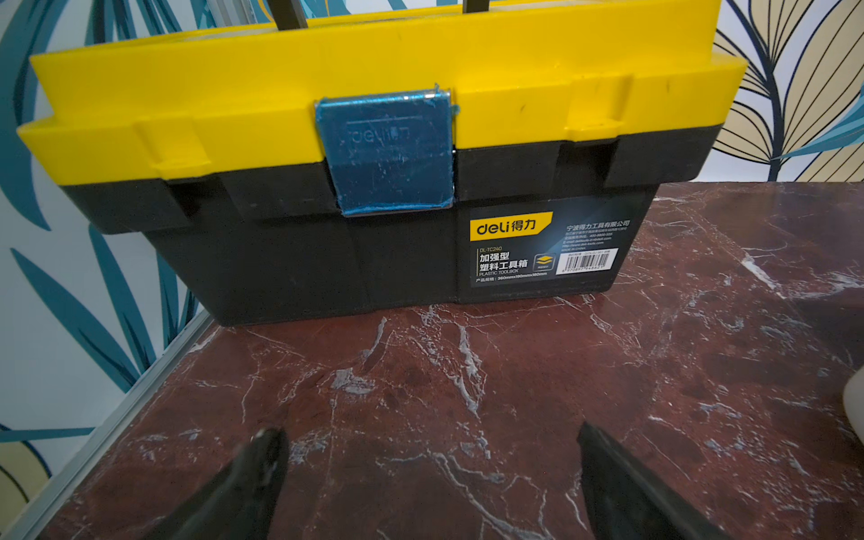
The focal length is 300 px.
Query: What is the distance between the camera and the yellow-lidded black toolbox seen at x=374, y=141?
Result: around 5.8in
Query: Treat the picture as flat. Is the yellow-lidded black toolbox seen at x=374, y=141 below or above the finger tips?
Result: above
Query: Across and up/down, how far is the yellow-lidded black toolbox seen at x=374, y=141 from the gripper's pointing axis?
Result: left: 1.1in, up: 2.9in
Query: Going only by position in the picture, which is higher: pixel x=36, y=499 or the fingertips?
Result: the fingertips
